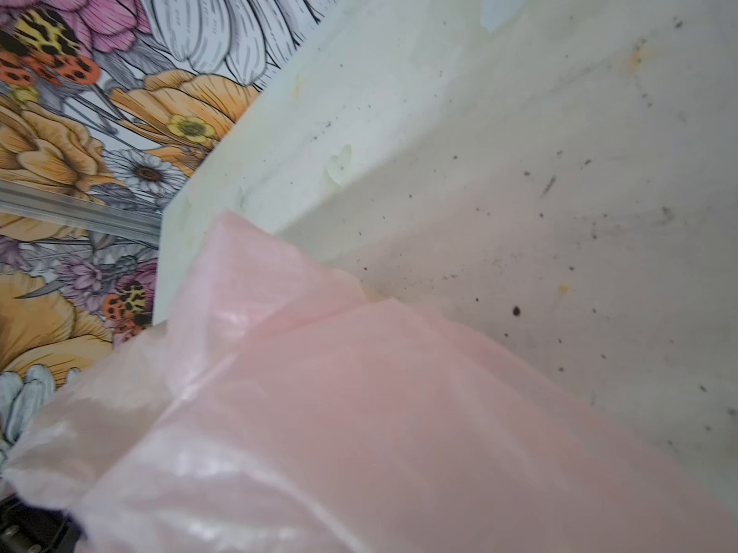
Check whether the spot at [588, 350] lies at a greater depth than the spot at [144, 161]. Format: JSON -> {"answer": false}
Please tell me the depth of the spot at [652, 140] as seen from the camera. Give it in centimetres. Format: JSON -> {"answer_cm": 13.2}
Estimate the distance from the camera to the spot at [355, 111]. Give it in centimetres. Format: JSON -> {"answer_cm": 28.2}
Guess how far the spot at [592, 94] is from the lens. Give it in centimetres. Format: JSON -> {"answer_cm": 15.1}
Report the depth value at the spot at [41, 250]. Give it in centimetres. Format: JSON -> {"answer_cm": 62.4}
Is the separation between the spot at [409, 159] and the camera under 10 cm? Format: JSON -> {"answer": false}
Estimate the true distance between the spot at [144, 161] and the spot at [588, 350]. Give it in centimetres. Format: JSON -> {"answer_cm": 68.0}
